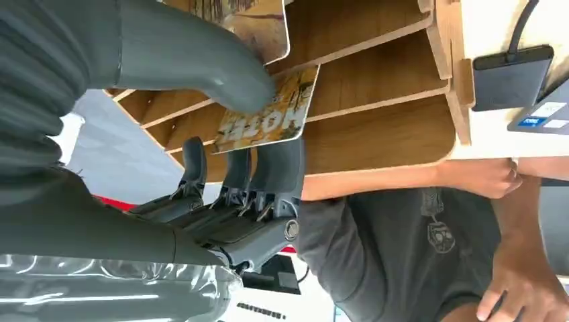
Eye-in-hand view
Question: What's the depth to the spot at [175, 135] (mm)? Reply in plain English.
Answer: From where the picture was taken, the spot at [175, 135] is about 293 millimetres away.

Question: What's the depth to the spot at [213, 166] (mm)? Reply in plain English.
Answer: From where the picture was taken, the spot at [213, 166] is about 294 millimetres away.

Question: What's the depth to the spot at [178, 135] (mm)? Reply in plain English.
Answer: From where the picture was taken, the spot at [178, 135] is about 292 millimetres away.

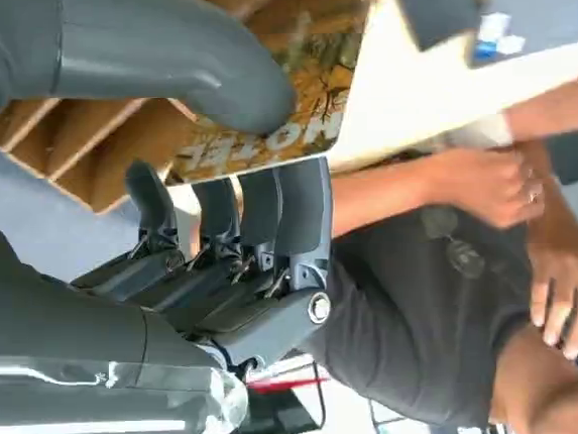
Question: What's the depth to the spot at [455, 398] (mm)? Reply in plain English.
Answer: From where the picture was taken, the spot at [455, 398] is about 590 millimetres away.

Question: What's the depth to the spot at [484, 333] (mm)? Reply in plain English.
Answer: From where the picture was taken, the spot at [484, 333] is about 605 millimetres away.

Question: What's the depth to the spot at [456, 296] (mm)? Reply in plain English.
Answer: From where the picture was taken, the spot at [456, 296] is about 621 millimetres away.

